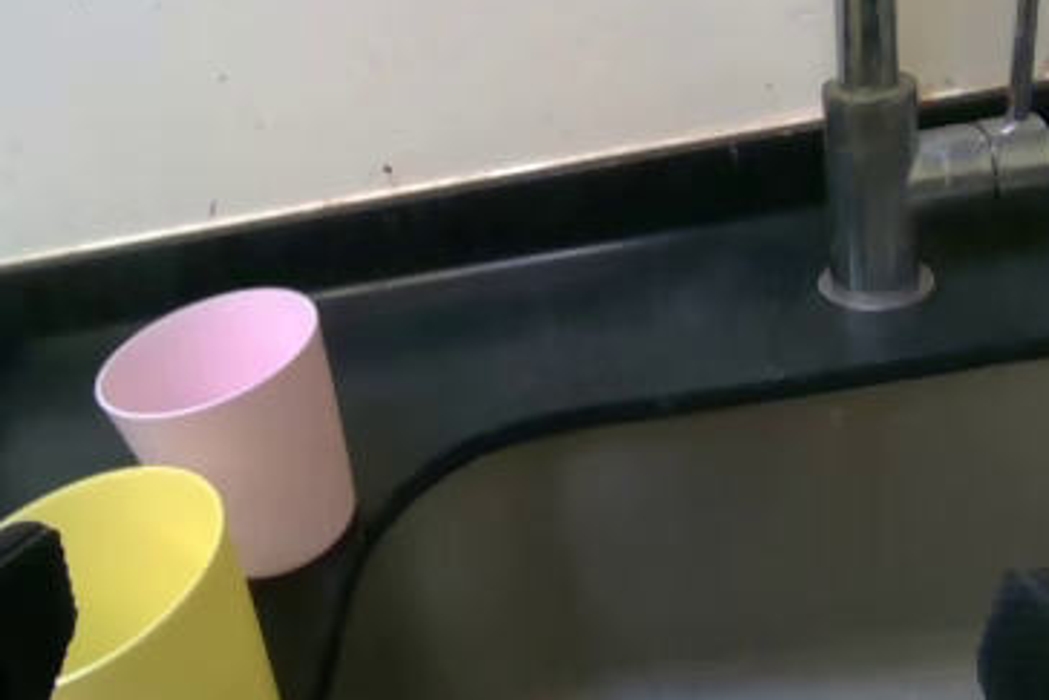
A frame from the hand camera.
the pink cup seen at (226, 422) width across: 6.6 centimetres
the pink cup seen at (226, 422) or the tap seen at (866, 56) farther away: The tap
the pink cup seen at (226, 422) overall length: 9.9 centimetres
